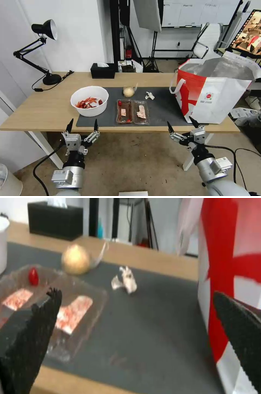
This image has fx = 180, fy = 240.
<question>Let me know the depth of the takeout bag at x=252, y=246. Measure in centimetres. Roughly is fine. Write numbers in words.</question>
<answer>Twenty-three centimetres</answer>
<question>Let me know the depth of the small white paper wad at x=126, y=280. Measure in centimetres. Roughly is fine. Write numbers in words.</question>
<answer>Forty-eight centimetres</answer>
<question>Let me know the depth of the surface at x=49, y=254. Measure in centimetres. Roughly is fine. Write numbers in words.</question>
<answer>Sixty-two centimetres</answer>
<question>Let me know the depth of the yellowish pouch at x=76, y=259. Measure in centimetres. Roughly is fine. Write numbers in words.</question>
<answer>Fifty-one centimetres</answer>
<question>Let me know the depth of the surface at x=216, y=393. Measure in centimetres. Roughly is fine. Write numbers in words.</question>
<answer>Twenty-eight centimetres</answer>
